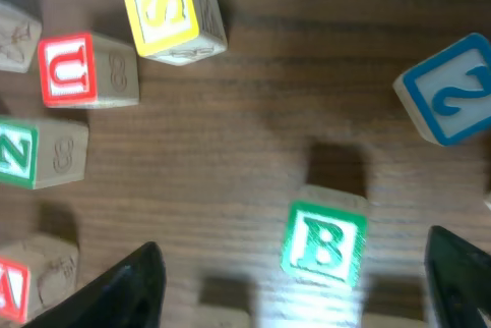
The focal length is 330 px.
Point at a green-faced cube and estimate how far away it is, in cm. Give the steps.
Pixel: (324, 231)
Opposite edges: (286, 234), (361, 252)
Apparent span = sqrt((361 - 286)^2 + (252 - 234)^2) = 77 px
Real span: about 2.9 cm
Depth = focal length * real span / apparent span = 330 * 2.9 / 77 = 12.4 cm
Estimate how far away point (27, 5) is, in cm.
18.6
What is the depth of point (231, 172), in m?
0.17
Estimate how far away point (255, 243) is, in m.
0.16
